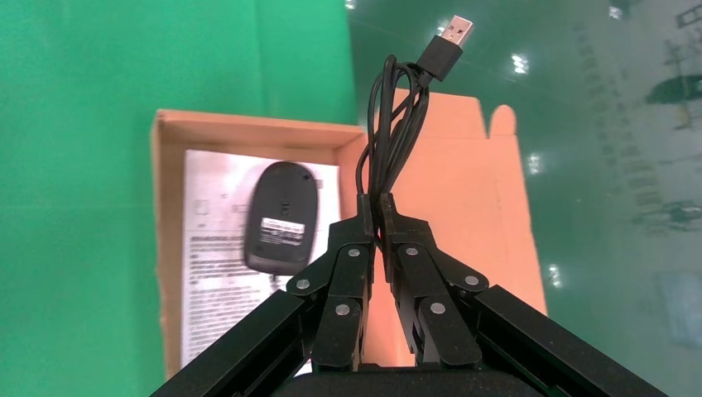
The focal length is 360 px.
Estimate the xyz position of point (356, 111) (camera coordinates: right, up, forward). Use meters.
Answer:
(0.004, 0.106, 0.419)

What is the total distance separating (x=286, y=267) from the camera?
309 millimetres

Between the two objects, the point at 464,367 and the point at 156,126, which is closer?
the point at 464,367

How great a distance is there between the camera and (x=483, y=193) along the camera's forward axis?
394 mm

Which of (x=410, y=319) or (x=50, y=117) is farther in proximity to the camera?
(x=50, y=117)

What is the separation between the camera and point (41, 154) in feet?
0.821

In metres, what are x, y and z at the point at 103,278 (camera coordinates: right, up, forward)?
(-0.180, -0.054, 0.257)

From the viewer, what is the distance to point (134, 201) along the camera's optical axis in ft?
0.911

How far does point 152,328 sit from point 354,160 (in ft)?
0.706

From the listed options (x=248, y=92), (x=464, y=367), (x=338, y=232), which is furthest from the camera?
(x=248, y=92)

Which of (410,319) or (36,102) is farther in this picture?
(36,102)

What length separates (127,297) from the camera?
0.862 ft

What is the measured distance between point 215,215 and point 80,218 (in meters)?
0.093

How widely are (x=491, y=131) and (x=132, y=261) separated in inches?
14.99

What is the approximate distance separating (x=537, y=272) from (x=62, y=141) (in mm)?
473

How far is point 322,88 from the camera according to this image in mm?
397

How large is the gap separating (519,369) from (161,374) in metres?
0.271

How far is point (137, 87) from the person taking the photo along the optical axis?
294 millimetres

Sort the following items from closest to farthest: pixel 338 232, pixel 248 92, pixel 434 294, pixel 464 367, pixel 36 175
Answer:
pixel 464 367, pixel 434 294, pixel 338 232, pixel 36 175, pixel 248 92

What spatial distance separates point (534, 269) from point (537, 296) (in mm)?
31

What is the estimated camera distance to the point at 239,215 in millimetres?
317

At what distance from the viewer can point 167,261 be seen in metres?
0.278

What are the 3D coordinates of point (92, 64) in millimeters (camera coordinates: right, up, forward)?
(-203, 108, 278)
